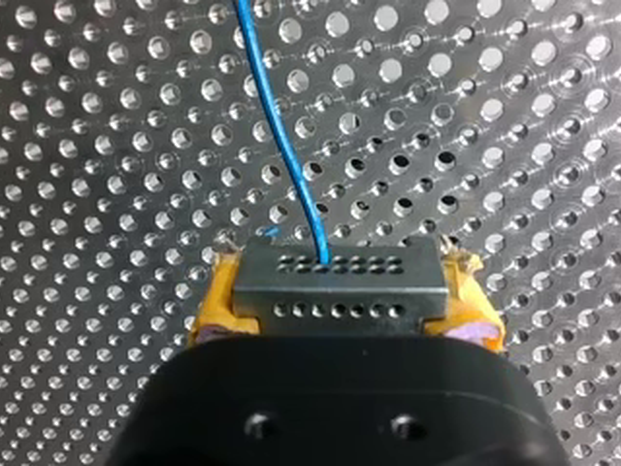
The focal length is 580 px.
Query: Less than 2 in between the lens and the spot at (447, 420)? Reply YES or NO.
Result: NO
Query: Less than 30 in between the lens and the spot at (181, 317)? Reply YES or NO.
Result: YES
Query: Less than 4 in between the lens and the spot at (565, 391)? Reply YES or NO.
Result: NO
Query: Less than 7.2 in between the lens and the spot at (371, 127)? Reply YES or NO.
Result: NO
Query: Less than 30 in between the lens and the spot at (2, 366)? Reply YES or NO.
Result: YES
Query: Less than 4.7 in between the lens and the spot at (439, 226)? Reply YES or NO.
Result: NO
